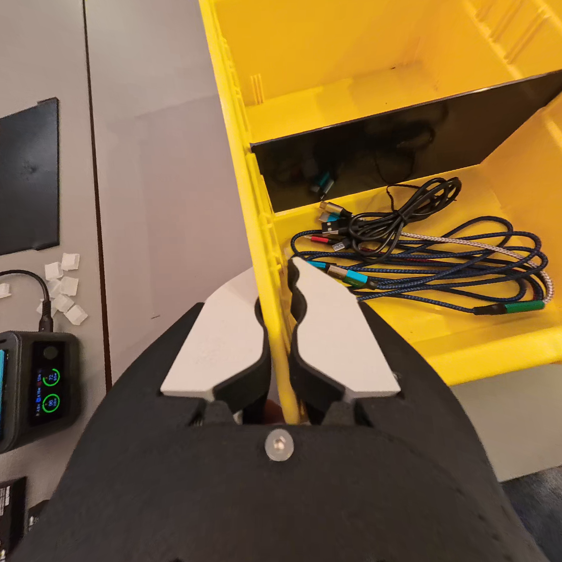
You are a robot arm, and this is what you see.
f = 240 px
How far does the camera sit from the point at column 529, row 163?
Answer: 16.8 centimeters
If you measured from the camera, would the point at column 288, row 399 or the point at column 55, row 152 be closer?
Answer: The point at column 288, row 399
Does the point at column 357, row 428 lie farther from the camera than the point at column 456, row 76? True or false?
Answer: False
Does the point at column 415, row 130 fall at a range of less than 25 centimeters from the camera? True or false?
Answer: True
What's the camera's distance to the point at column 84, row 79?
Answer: 28.8 centimeters
